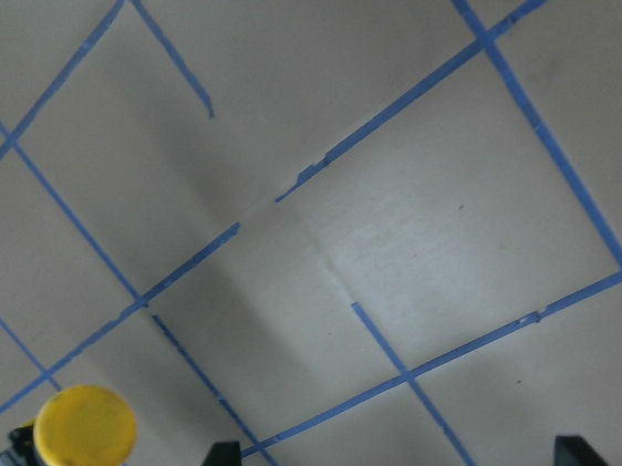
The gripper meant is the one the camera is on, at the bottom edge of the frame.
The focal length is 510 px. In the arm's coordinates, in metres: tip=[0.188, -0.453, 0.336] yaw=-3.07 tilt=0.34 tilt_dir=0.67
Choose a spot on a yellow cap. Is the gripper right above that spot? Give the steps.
Yellow cap: at (85, 433)
Spot straight below the gripper: (473, 219)
Gap right in the picture ≈ -0.218 m
Gap up in the picture ≈ -0.092 m
Picture right, in the arm's axes = (cos(yaw), sin(yaw)) = (cos(-3.07), sin(-3.07)) = (-0.997, -0.072)
Picture up, in the arm's axes = (-sin(yaw), cos(yaw)) = (0.072, -0.997)
Move = gap right × picture right + gap up × picture up = -0.218 × (-0.997, -0.072) + (-0.092) × (0.072, -0.997) = (0.211, 0.107) m
Goal = tip + move = (0.188, -0.453) + (0.211, 0.107) = (0.399, -0.346) m
Length of the move = √(0.211² + 0.107²) = 0.237 m
Lined up (within 0.02 m)? 0.237 ≥ 0.02, so no
